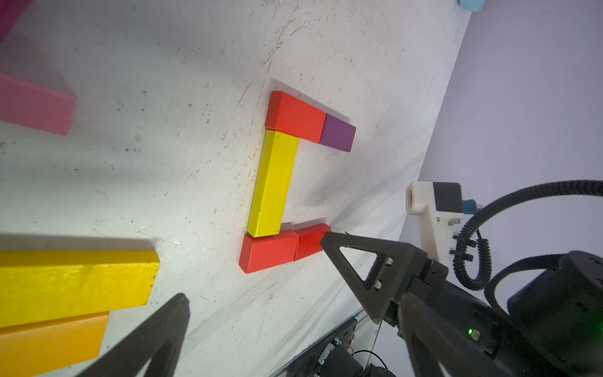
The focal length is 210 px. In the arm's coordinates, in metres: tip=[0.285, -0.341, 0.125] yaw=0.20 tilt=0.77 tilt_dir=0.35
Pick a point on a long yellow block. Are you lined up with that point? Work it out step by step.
Long yellow block: pixel (74, 344)
Where the gripper would land if lowered straight down: (204, 218)
Error right in the image ≈ -0.083 m
Error up in the image ≈ -0.038 m
Image right, in the arm's axes = (cos(yaw), sin(yaw)) = (cos(0.20), sin(0.20)) = (0.980, 0.199)
Image up, in the arm's axes = (-sin(yaw), cos(yaw)) = (-0.199, 0.980)
Move = error right × image right + error up × image up = -0.083 × (0.980, 0.199) + (-0.038) × (-0.199, 0.980) = (-0.074, -0.054) m
Goal = tip + move = (0.285, -0.341) + (-0.074, -0.054) = (0.211, -0.395) m
Length of the move = √((-0.074)² + (-0.054)²) = 0.092 m
Lined up (within 0.02 m)? 0.092 ≥ 0.02, so no
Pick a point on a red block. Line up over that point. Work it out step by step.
Red block: pixel (267, 252)
Where the gripper would land if lowered straight down: (204, 218)
Error right in the image ≈ 0.047 m
Error up in the image ≈ -0.046 m
Image right, in the arm's axes = (cos(yaw), sin(yaw)) = (cos(0.20), sin(0.20)) = (0.980, 0.199)
Image up, in the arm's axes = (-sin(yaw), cos(yaw)) = (-0.199, 0.980)
Move = error right × image right + error up × image up = 0.047 × (0.980, 0.199) + (-0.046) × (-0.199, 0.980) = (0.055, -0.036) m
Goal = tip + move = (0.285, -0.341) + (0.055, -0.036) = (0.340, -0.377) m
Length of the move = √(0.055² + (-0.036)²) = 0.066 m
Lined up to begin with (within 0.02 m)? 0.066 ≥ 0.02, so no
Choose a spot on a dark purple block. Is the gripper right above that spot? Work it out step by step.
Dark purple block: pixel (338, 131)
Where the gripper would land if lowered straight down: (204, 218)
Error right in the image ≈ 0.146 m
Error up in the image ≈ 0.051 m
Image right, in the arm's axes = (cos(yaw), sin(yaw)) = (cos(0.20), sin(0.20)) = (0.980, 0.199)
Image up, in the arm's axes = (-sin(yaw), cos(yaw)) = (-0.199, 0.980)
Move = error right × image right + error up × image up = 0.146 × (0.980, 0.199) + 0.051 × (-0.199, 0.980) = (0.133, 0.079) m
Goal = tip + move = (0.285, -0.341) + (0.133, 0.079) = (0.418, -0.262) m
Length of the move = √(0.133² + 0.079²) = 0.155 m
Lined up (within 0.02 m)? 0.155 ≥ 0.02, so no
